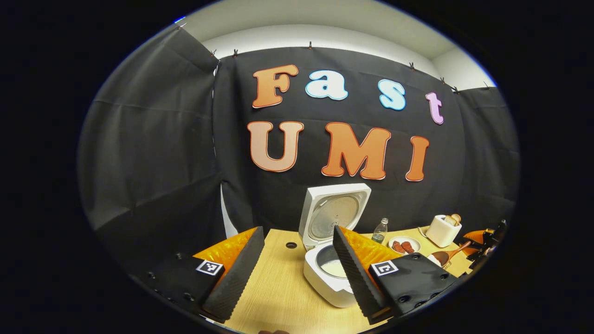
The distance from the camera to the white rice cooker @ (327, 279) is 11.6 inches.
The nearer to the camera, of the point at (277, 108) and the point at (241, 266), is the point at (241, 266).
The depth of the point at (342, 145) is 28.7 inches.
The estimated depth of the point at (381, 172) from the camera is 28.6 inches.
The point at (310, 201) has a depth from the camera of 14.5 inches.
